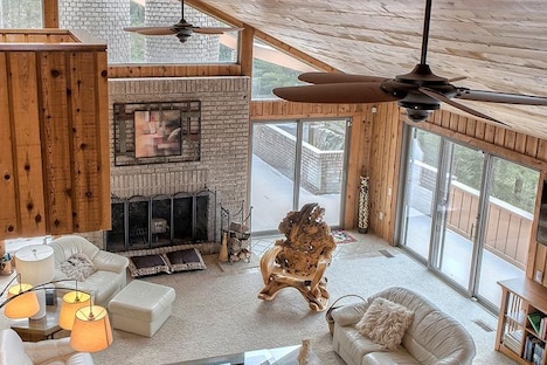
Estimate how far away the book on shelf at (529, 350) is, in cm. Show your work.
Endpoints: (531, 337), (527, 360)
Actual size ≈ 25.1 cm
Size in the image = sqrt((531 - 527)^2 + (360 - 337)^2) = 23 px
Focal length ≈ 620 px
Depth = focal length * actual size / size in the image = 620 * 25.1 / 23 = 676.6 cm
